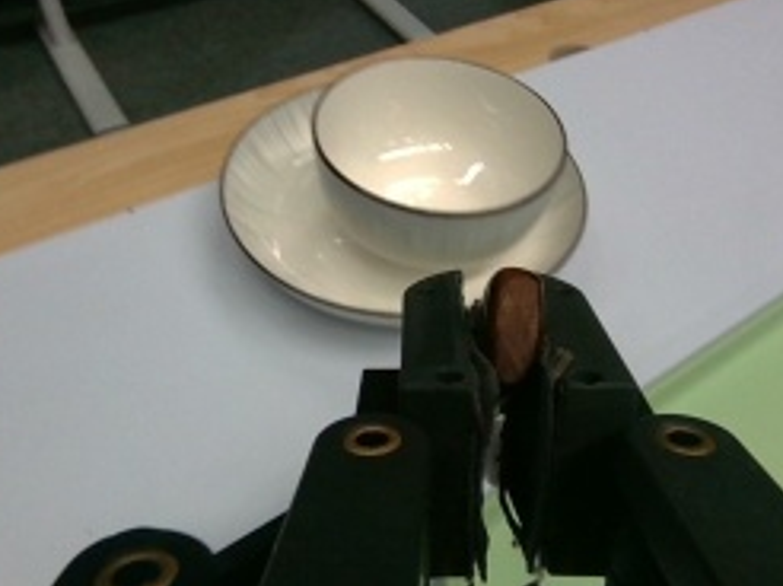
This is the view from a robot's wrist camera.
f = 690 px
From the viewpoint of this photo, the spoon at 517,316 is 9 cm away.
